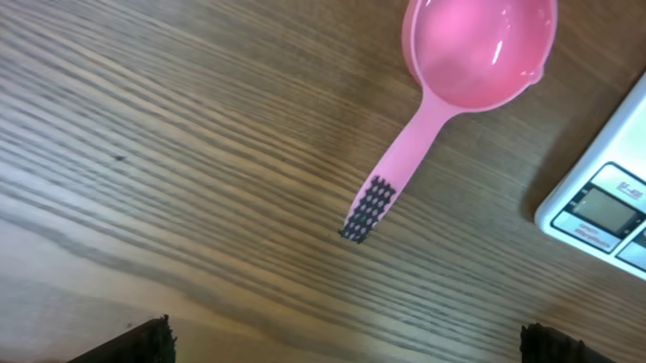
Query: Can you tell me how I should move the hand, sideways, vertically and forward or back, to get to the pink scoop at (476,41)? (Unit: centimetres) Reply in plain English.
Result: The TCP reaches the pink scoop at (476,41) after a tool-frame translation of 6.6 centimetres right, 6.5 centimetres up and 15.5 centimetres forward.
Query: Estimate the straight-line distance from the gripper tips to the white scale at (636,208). (Unit: centimetres) Reply in plain English.
Result: The white scale at (636,208) lies roughly 25.6 centimetres from the fingertips.
